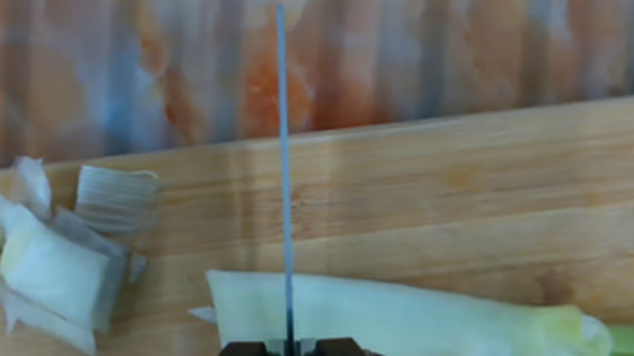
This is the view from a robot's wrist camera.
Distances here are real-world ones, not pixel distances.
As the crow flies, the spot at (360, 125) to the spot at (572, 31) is 9.2 cm.
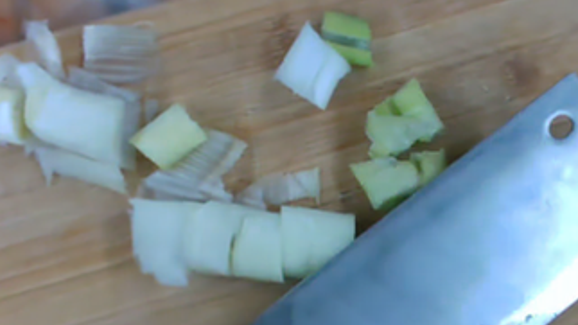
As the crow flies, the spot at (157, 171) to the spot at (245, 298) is 6.5 cm.
